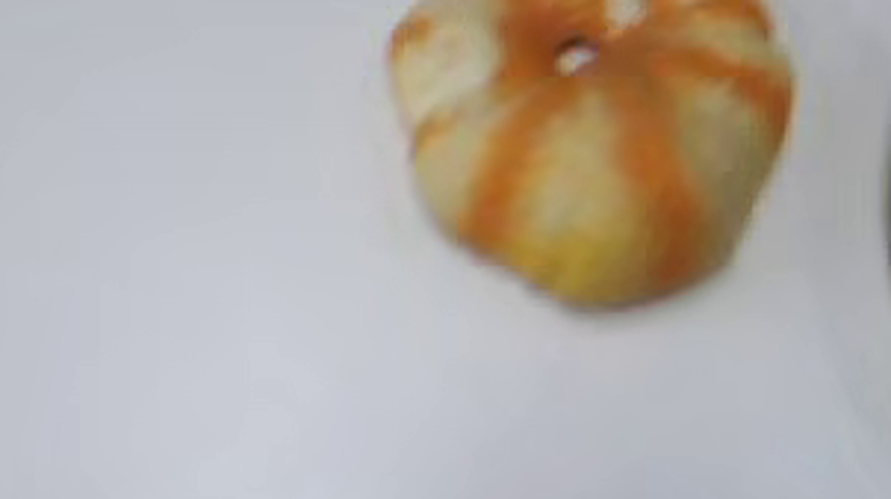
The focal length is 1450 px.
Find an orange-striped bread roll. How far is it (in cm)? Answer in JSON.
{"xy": [591, 95], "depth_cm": 35.0}
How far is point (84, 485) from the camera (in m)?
0.370
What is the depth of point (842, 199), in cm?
39.0
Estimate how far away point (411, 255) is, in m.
0.385
